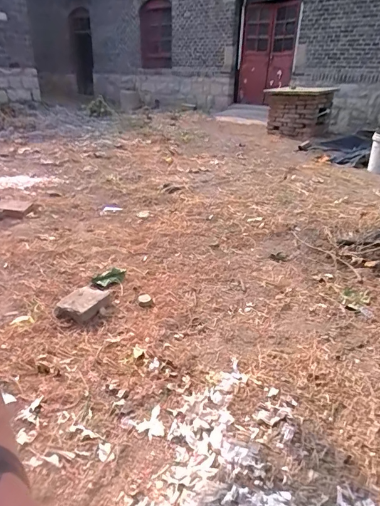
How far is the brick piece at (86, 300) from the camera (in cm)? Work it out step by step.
Edges: (56, 307), (110, 291)
Real span ≈ 21.0 cm
Apparent span = √((110 − 56)² + (307 − 291)²) = 56 px
Focal length ≈ 370 px
Depth = focal length × real span ÷ apparent span = 370 × 21.0 ÷ 56 = 138.8 cm
